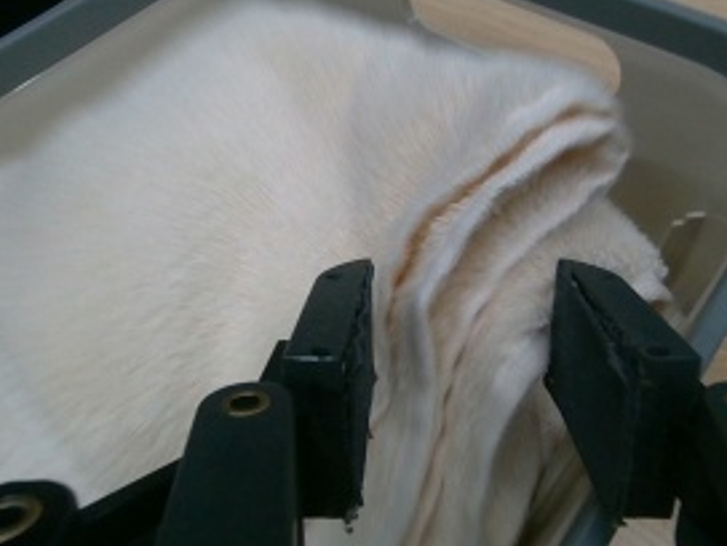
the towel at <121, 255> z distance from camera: 142 millimeters.
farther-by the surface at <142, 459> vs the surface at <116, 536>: 50 millimeters.
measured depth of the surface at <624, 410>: 69 millimeters.
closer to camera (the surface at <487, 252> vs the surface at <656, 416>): The surface at <656, 416>.
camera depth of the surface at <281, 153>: 149 millimeters.
